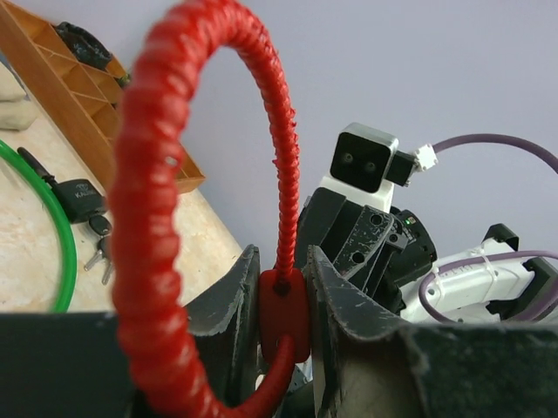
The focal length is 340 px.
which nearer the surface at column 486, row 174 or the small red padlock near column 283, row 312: the small red padlock near column 283, row 312
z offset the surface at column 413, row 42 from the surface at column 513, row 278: 35 cm
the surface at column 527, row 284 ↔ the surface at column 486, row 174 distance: 41 cm
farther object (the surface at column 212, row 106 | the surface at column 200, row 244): the surface at column 212, row 106
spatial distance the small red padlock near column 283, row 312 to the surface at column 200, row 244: 55 cm
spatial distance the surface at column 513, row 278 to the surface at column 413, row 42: 57 cm
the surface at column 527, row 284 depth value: 39 cm
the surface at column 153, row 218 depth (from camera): 4 cm
